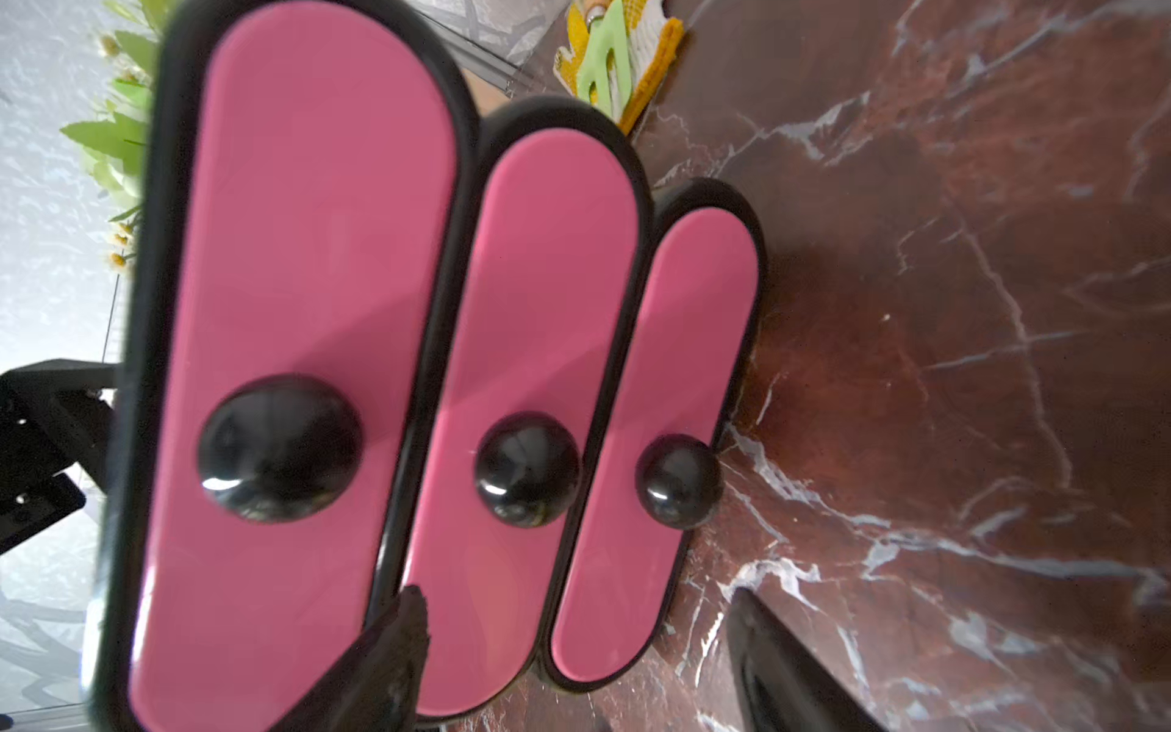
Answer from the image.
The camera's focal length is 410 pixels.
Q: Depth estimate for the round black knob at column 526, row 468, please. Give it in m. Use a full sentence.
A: The round black knob at column 526, row 468 sits 0.113 m from the camera.
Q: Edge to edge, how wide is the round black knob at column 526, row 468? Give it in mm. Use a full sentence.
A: Width-wise, the round black knob at column 526, row 468 comes in at 30 mm.
